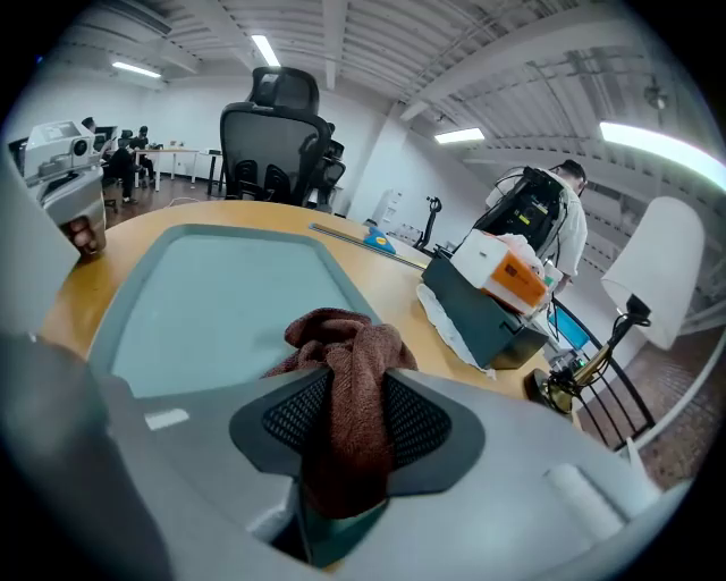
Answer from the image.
> What's the distance between pixel [293, 190] and pixel [446, 158], in mm? A rough figure will do. Return JSON.
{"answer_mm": 4556}
> Measure how far pixel [391, 318] and pixel [438, 173] are from each other. Measure in mm. A rough figure will do. Return JSON.
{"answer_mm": 4788}
> Distance of pixel [422, 152] from the lens, in mm? A rough figure will do. Return JSON.
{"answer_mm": 3335}
> how far apart pixel [260, 337] and pixel [422, 152]
Measure in mm. A rough figure will do. Return JSON.
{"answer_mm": 4777}
